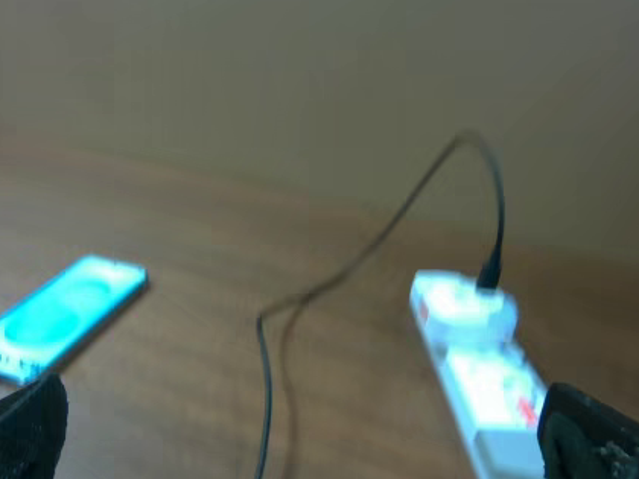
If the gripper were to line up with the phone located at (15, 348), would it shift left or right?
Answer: left
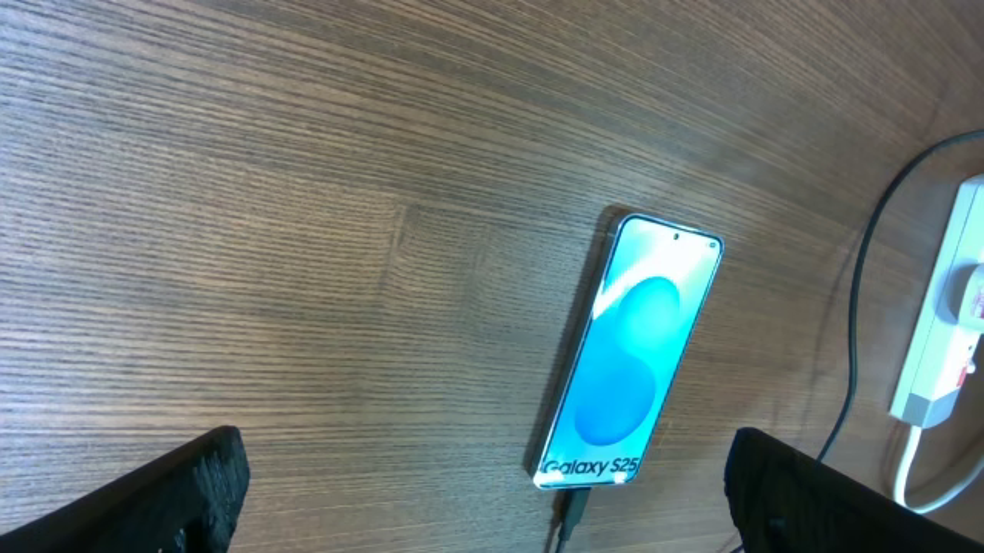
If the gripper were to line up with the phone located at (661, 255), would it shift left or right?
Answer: right
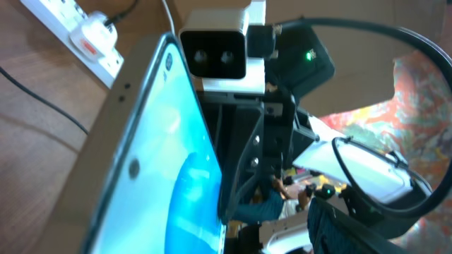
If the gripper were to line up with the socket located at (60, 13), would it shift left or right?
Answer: left
